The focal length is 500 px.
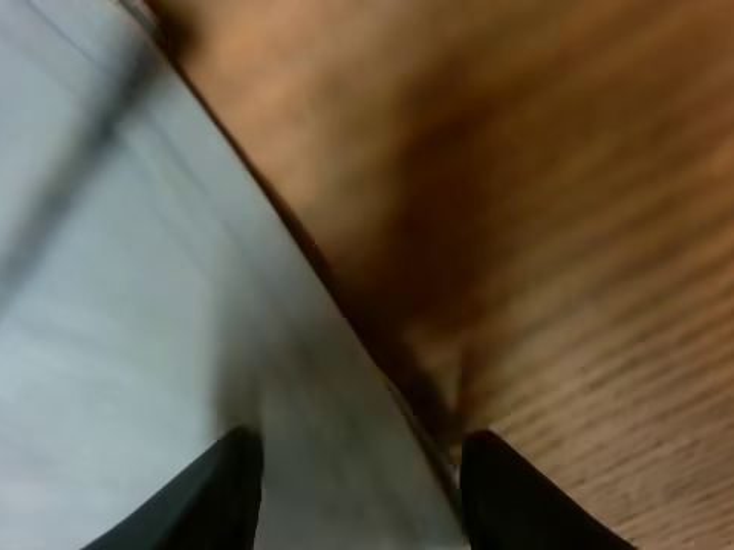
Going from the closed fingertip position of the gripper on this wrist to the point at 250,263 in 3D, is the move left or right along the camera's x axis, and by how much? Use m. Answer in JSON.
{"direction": "left", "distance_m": 0.021}

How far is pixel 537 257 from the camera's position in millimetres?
92

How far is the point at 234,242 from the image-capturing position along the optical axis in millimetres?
94

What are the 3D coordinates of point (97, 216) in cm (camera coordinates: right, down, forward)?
(-5.2, -1.1, 9.4)

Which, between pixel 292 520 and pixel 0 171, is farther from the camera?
pixel 292 520

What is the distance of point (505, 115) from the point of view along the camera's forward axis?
0.278 ft

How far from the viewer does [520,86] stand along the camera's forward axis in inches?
3.27

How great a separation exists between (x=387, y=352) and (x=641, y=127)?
0.06 meters

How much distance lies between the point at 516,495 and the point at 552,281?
42 millimetres

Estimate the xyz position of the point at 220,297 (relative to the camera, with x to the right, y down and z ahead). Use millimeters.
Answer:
(-29, 4, 97)

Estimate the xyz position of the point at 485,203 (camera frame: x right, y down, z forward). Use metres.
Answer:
(0.021, -0.013, 0.090)

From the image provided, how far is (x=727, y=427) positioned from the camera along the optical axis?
101 mm

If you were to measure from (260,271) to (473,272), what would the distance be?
4.1 cm

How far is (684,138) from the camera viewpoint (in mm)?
84

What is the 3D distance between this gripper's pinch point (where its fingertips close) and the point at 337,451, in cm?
1.4

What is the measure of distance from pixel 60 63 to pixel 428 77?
0.07 meters

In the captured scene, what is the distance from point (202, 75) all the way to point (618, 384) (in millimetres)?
99

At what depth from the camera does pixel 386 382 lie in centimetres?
10.2

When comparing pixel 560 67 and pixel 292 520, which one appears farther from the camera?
pixel 292 520

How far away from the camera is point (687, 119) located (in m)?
0.08

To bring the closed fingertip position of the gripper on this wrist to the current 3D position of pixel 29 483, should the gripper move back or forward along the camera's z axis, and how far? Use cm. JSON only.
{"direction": "forward", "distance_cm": 2.3}

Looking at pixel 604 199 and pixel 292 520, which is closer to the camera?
pixel 604 199

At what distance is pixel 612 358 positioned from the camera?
0.10 metres

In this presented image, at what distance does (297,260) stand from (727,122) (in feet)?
0.25

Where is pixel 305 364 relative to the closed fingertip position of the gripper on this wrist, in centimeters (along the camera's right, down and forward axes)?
(-1.1, -1.6, 0.6)
